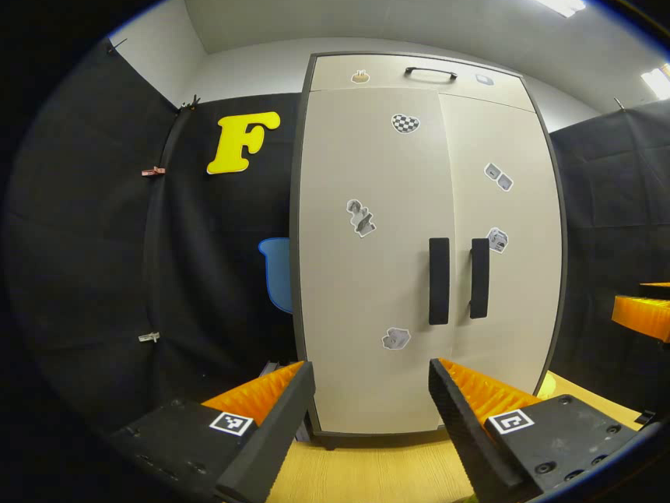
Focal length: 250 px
Please tell me the depth of the spot at pixel (454, 315) as seen from the camera. No need to be exact. Reply in plain English.
That's 14 inches.
Find out if the spot at pixel (511, 325) is farther than 7 inches from the camera
yes
What's the z-distance of the spot at pixel (319, 219) from the camera? No need to be exact. Reply in plain English.
Approximately 15 inches.
